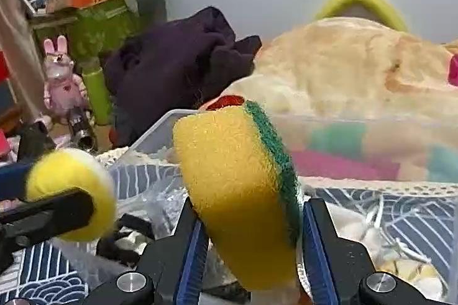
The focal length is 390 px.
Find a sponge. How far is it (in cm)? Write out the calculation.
Pixel: (236, 166)
Endpoints: (198, 213), (297, 180)
Apparent size = √((297 - 198)² + (213 - 180)²) = 104 px
Actual size ≈ 3.0 cm
Distance = focal length × actual size / apparent size = 390 × 3.0 / 104 = 11.2 cm
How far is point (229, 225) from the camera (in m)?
0.109
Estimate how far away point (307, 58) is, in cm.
74.3
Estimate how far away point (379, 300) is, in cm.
7.1
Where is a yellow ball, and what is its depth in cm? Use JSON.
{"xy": [63, 169], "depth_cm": 16.1}
